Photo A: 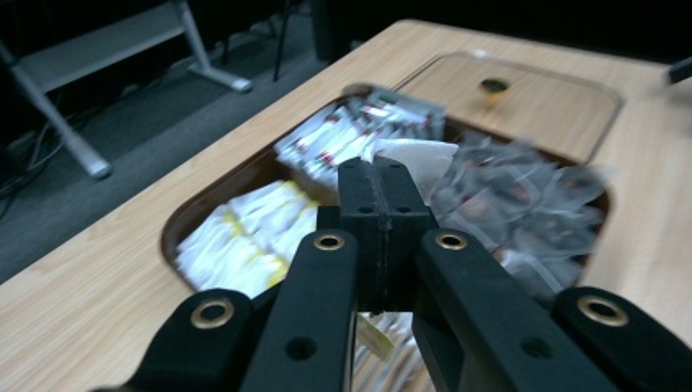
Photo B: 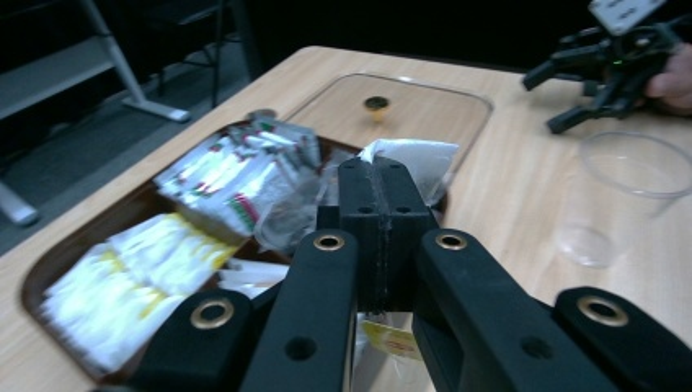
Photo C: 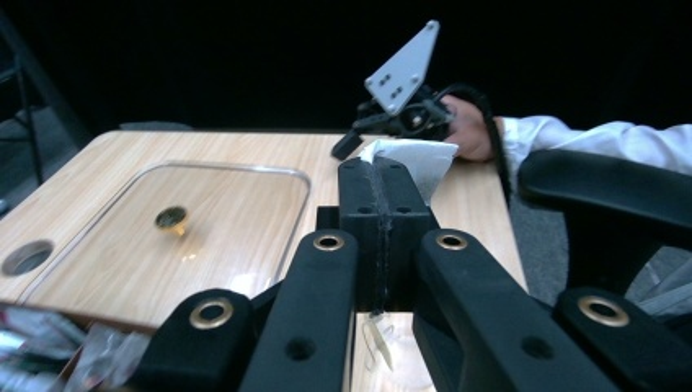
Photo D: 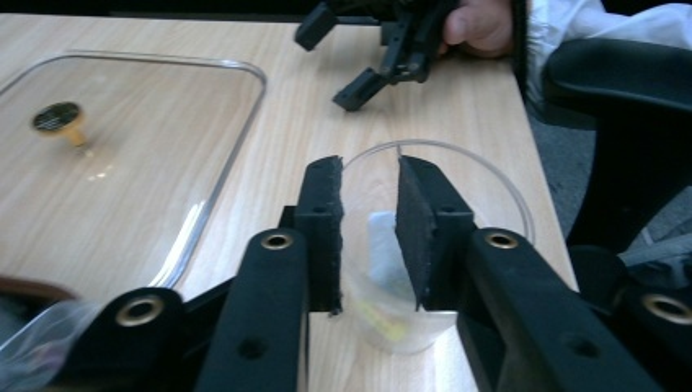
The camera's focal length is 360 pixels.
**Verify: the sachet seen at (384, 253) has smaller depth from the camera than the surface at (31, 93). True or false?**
True

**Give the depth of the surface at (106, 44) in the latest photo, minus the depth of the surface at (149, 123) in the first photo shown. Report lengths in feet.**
-4.5 feet

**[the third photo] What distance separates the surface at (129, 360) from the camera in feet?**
0.7 feet

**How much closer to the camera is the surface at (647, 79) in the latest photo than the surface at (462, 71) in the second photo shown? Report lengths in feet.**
1.0 feet

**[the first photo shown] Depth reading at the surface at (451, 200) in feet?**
0.8 feet

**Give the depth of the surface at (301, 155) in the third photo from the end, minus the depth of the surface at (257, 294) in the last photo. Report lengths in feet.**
0.9 feet

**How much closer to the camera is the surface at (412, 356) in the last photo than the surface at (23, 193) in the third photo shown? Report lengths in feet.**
4.5 feet

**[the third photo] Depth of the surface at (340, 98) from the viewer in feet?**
3.3 feet

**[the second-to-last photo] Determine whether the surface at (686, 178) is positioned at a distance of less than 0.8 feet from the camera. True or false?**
False

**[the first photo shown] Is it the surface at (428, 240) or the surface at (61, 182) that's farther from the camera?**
The surface at (61, 182)

